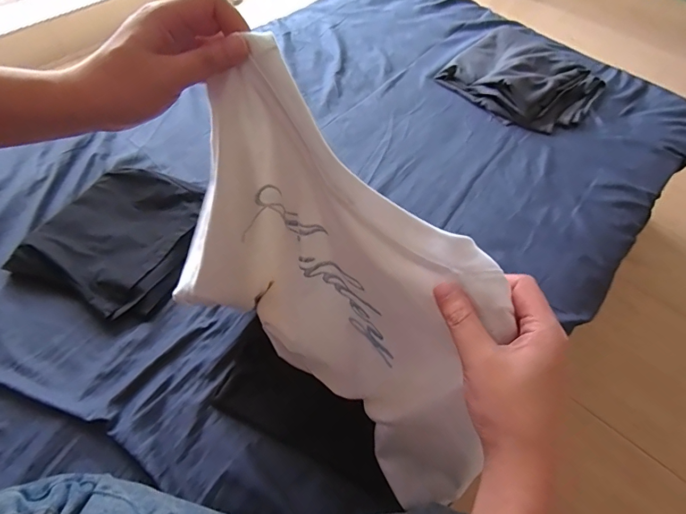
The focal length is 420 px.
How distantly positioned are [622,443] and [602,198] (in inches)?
20.50

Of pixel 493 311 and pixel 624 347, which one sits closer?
pixel 493 311

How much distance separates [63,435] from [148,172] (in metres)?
0.435

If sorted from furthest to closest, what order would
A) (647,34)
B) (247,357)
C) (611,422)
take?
1. (647,34)
2. (611,422)
3. (247,357)

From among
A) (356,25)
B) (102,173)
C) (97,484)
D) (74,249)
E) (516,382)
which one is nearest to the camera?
(516,382)

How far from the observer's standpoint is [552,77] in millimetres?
904

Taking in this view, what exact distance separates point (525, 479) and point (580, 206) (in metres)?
0.667

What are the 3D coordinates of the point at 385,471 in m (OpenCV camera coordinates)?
(0.049, 0.247, 0.480)

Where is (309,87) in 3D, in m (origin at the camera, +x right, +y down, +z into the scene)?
(-0.074, -0.376, 0.924)

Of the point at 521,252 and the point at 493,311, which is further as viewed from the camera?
the point at 521,252

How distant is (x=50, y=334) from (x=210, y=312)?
0.726ft

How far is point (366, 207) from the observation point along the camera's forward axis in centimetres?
30.5

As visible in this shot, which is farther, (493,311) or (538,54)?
(538,54)

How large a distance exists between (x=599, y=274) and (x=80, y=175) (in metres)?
0.929

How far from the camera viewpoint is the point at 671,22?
167.4 cm

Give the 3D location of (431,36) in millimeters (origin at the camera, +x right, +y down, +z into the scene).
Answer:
(228, -567, 1073)

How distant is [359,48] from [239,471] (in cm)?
94.6

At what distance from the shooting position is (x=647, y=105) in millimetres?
927

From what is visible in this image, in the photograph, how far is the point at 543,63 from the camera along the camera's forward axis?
0.958 meters

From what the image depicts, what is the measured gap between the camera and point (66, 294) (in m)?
0.625

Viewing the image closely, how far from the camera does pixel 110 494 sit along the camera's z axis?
38.0 cm

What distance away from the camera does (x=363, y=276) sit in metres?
0.450

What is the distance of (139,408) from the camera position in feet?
1.775
